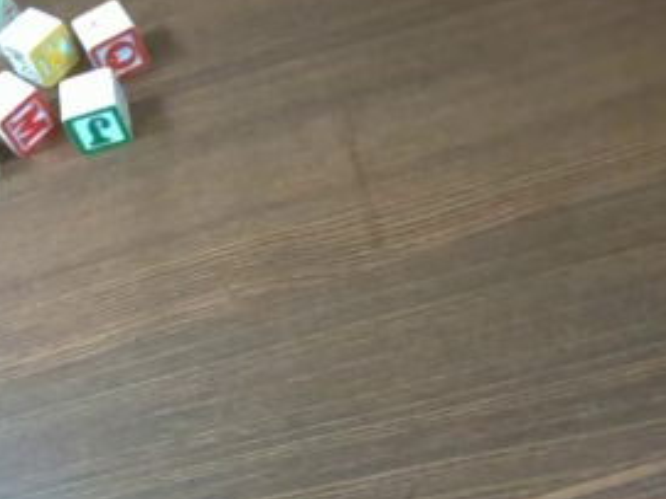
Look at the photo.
(1) Say the depth of the spot at pixel (342, 384). [m] Number only.
Solution: 0.338
(2) In terms of depth, which comes first from the camera: the spot at pixel (564, 254) or the spot at pixel (384, 102)?
Solution: spot at pixel (564, 254)
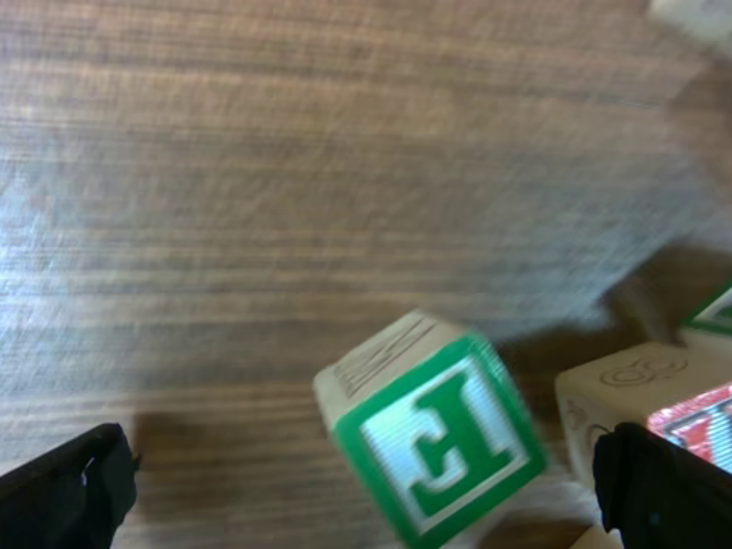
(3) Say the depth of the spot at pixel (449, 365). [m] Number only.
Solution: 0.083
